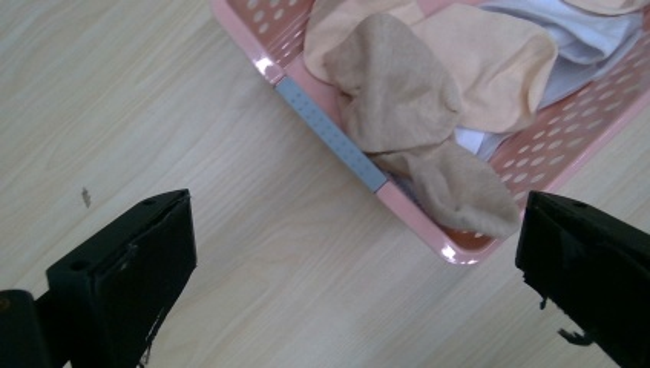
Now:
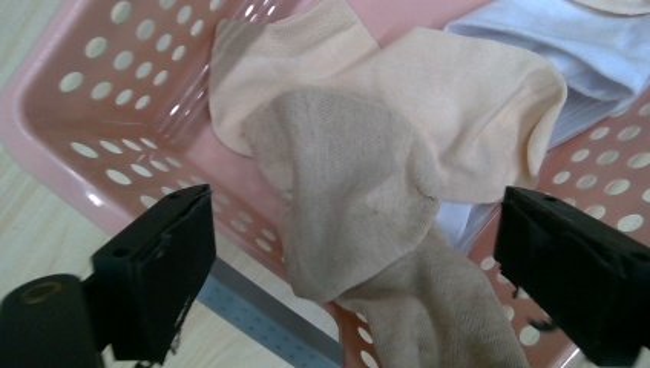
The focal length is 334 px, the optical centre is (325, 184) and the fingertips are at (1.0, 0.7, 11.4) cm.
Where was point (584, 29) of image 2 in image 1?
[574, 18]
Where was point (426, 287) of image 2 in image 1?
[447, 168]
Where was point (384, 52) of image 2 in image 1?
[429, 19]
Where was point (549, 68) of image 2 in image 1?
[545, 34]
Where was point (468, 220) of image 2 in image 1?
[481, 144]
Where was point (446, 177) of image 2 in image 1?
[467, 108]
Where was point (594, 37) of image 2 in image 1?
[580, 21]
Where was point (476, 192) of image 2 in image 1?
[488, 121]
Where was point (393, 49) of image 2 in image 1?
[436, 17]
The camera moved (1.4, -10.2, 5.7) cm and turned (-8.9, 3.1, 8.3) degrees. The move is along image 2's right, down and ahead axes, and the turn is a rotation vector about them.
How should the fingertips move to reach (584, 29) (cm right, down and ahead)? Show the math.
Match in image 1: (574, 18)
Lens distortion: small
Without the rotation = (574, 18) rotated by (8.9, -3.1, -8.3) degrees = (539, -81)
Parallax in y = -81 - 29 = -110 px
Pixels from centre = -81 - 184 = -265 px
Depth = (focal length · move down - pixels from centre · move ahead) / parallax = (334 · (-10.2) - (-265) · 5.7) / (-110) = (-3406.8 - (-1510.5)) / (-110) = -1896.3 / (-110) = 17.2 cm
Right of the camera ≈ 13.5 cm
Down from the camera ≈ -8.1 cm
From the fingertips = (right, down, depth) - fingertips = (13.5, -8.1, 17.2) - (1.0, 0.7, 11.4) = (12.5, -8.8, 5.8) cm
Between the fingers? no
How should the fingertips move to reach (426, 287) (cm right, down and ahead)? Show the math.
Match in image 1: (447, 168)
Lens distortion: small
Without the rotation = (447, 168) rotated by (8.9, -3.1, -8.3) degrees = (422, 100)
Parallax in y = 100 - 287 = -187 px
Pixels from centre = 100 - 184 = -84 px
Depth = (focal length · move down - pixels from centre · move ahead) / parallax = (334 · (-10.2) - (-84) · 5.7) / (-187) = (-3406.8 - (-478.8)) / (-187) = -2928 / (-187) = 15.7 cm
Right of the camera = (x - centre x) · depth / focal length = (426 - 325) · 15.7 / 334 = 4.7 cm
Down from the camera = (y - centre y) · depth / focal length = (287 - 184) · 15.7 / 334 = 4.8 cm
From the fingertips = (right, down, depth) - fingertips = (4.7, 4.8, 15.7) - (1.0, 0.7, 11.4) = (3.7, 4.1, 4.3) cm
Between the fingers? no
